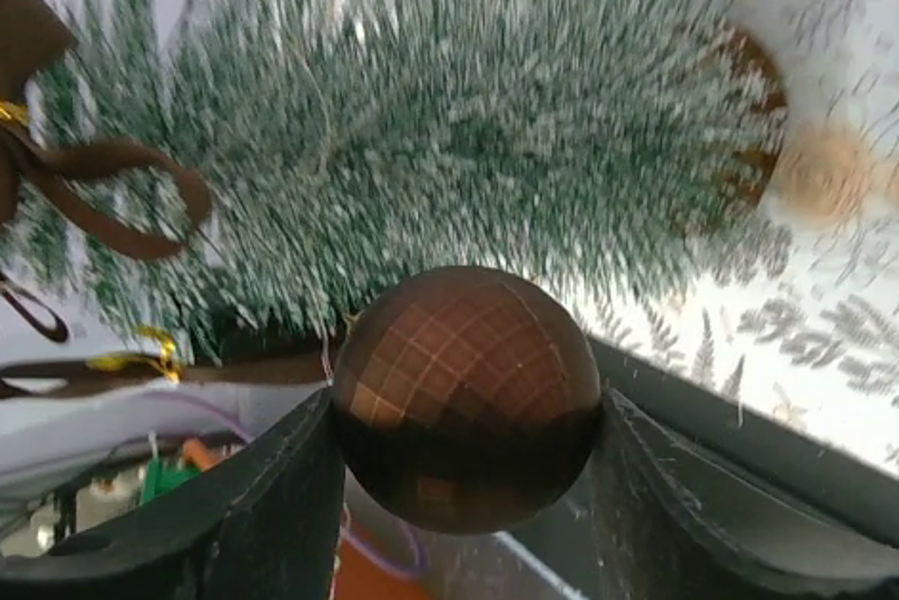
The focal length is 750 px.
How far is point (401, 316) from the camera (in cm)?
12.4
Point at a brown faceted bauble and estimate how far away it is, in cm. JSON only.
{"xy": [466, 377], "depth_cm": 11.8}
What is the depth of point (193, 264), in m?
0.219
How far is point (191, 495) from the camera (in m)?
0.088
